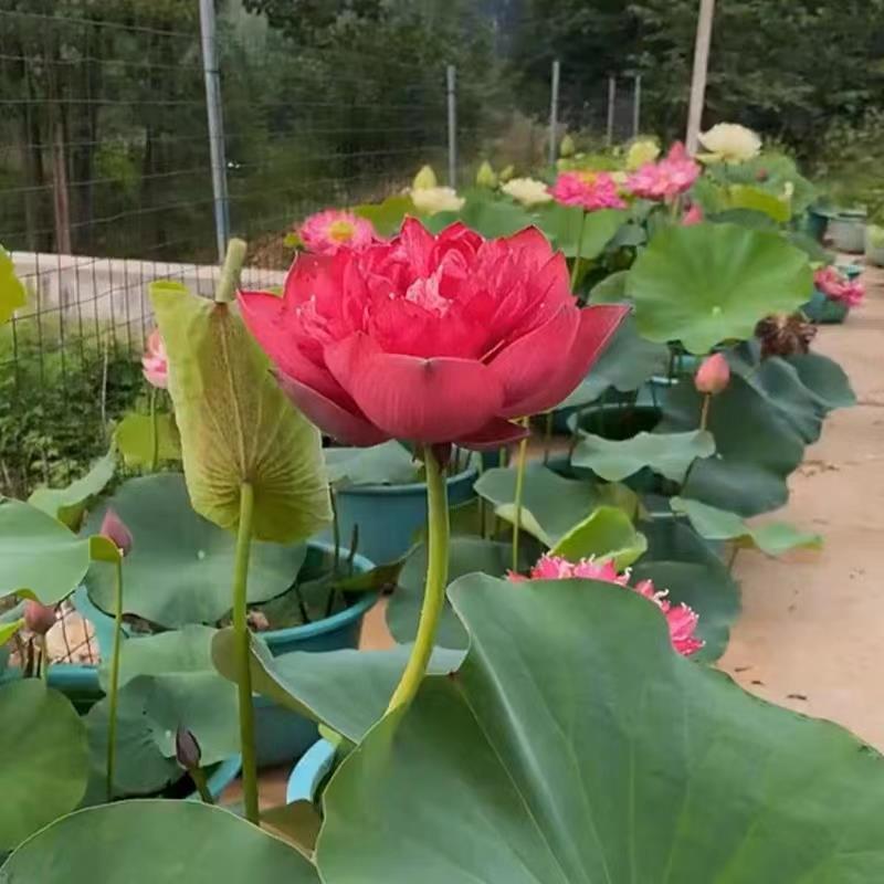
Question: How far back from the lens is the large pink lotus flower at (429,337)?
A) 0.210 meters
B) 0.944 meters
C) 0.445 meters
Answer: B)

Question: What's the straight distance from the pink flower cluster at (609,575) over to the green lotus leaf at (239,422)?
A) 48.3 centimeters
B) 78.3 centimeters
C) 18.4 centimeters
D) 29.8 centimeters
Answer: D)

